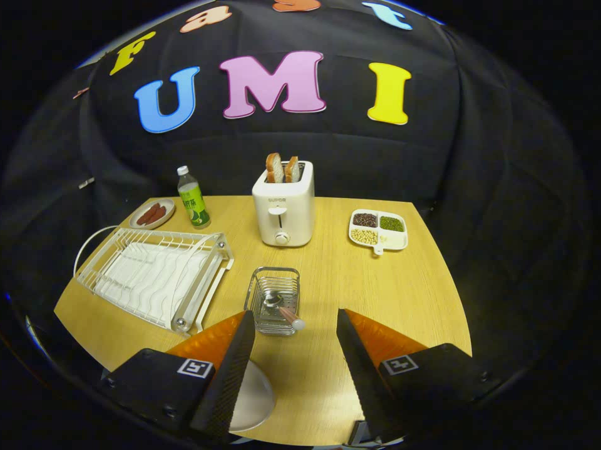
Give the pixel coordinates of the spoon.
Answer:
[284, 311]

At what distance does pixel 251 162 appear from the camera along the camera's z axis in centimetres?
70.7

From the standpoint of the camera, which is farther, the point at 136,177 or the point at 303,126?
the point at 136,177

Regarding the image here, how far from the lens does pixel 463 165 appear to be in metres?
0.59

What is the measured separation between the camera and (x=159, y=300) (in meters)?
0.32

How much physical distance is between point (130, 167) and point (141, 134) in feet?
0.71

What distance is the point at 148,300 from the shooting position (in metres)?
0.31

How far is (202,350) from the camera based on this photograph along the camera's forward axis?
0.08 meters

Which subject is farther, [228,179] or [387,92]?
[228,179]

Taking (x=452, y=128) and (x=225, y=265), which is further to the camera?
(x=452, y=128)

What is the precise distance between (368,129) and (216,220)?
2.002ft

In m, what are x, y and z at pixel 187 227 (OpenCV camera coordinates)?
(-0.343, 0.007, 0.558)

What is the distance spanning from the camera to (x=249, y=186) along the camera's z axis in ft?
2.54

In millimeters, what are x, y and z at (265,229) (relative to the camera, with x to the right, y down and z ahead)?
(-76, 11, 443)

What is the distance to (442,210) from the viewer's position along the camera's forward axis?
0.78 meters

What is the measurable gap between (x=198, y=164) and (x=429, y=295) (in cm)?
87.3

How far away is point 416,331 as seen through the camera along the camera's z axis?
0.26 meters

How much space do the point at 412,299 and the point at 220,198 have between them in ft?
2.27
